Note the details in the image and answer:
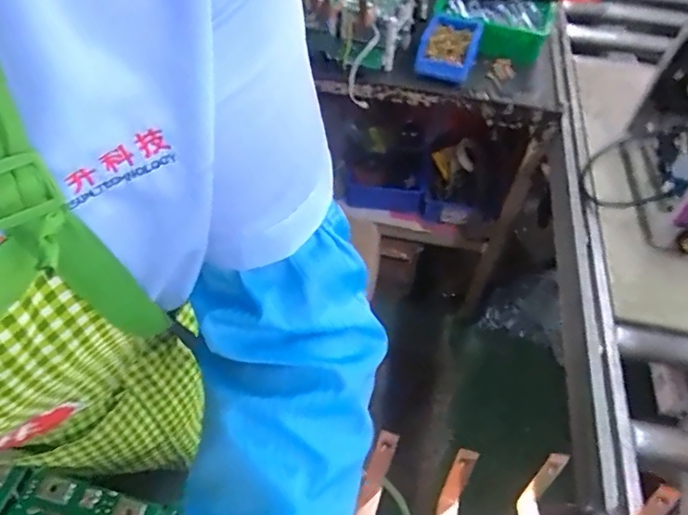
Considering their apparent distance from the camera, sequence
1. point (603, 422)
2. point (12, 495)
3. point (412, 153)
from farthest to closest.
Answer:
point (412, 153)
point (603, 422)
point (12, 495)

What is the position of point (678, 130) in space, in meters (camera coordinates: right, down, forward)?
(0.554, -0.211, 0.894)

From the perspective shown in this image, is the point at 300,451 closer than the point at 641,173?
Yes

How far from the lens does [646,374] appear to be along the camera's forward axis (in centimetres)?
91.7

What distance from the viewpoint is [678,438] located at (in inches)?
25.49

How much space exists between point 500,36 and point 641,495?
0.92 metres

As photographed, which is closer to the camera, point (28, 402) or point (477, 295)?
point (28, 402)

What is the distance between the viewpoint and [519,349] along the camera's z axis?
1.51 meters

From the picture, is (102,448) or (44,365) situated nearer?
(44,365)

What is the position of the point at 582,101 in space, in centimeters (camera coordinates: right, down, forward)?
(48.7, -31.9, 109.7)

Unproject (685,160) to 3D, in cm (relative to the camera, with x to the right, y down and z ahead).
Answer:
(54.6, -15.6, 86.2)

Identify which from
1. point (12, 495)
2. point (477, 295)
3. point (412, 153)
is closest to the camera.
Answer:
point (12, 495)

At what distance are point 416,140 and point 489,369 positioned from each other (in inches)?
25.83

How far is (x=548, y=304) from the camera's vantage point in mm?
1437

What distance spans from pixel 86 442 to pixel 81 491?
0.04m

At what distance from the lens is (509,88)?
3.507 feet

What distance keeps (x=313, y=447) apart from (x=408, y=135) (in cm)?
107.4

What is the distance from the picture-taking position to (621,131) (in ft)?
3.25

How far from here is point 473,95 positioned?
105.5cm

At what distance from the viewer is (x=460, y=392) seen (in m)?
1.43

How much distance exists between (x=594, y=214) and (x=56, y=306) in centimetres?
83.3

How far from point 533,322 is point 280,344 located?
1375 mm

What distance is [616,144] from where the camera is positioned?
98.4 centimetres
